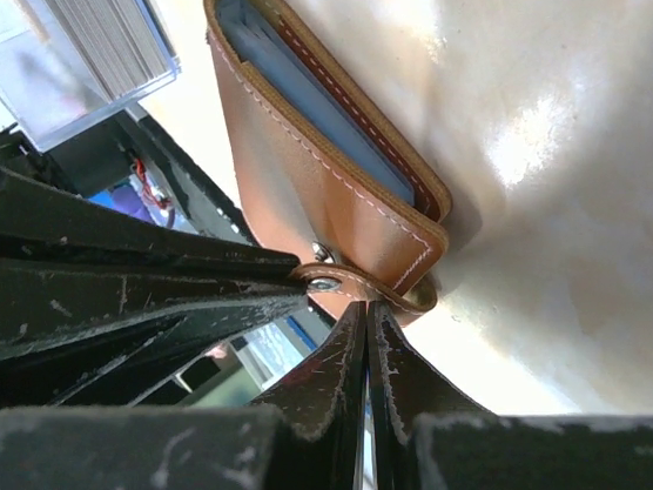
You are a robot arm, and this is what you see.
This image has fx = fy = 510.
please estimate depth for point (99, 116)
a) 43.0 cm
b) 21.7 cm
b)
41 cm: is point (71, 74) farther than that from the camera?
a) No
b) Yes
a)
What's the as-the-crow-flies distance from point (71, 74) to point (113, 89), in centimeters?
1.5 cm
